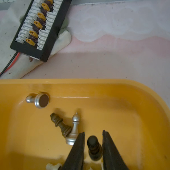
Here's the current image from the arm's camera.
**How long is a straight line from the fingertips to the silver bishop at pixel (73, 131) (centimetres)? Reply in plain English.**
The Euclidean distance from the gripper fingertips to the silver bishop at pixel (73, 131) is 5.9 centimetres.

